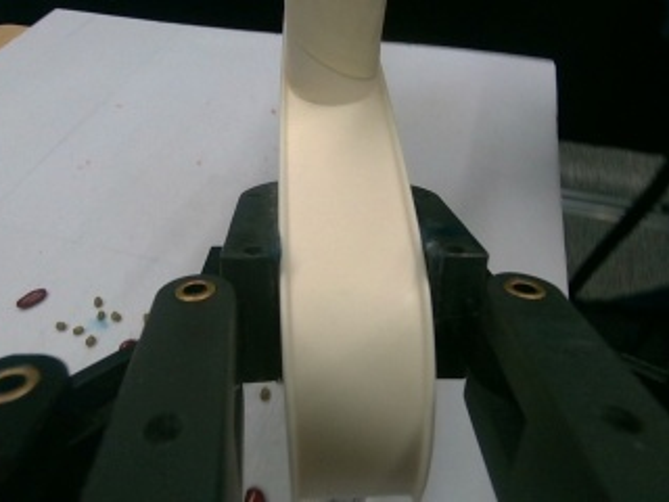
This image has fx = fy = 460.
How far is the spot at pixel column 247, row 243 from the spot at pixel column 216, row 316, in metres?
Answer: 0.020 metres
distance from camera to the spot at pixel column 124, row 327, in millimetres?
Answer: 225 millimetres
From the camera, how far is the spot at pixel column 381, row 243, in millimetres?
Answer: 91 millimetres
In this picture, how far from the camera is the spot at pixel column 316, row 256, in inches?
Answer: 3.5 inches
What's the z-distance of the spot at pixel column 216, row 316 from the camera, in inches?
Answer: 2.8 inches
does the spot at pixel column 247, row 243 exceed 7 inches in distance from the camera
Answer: No
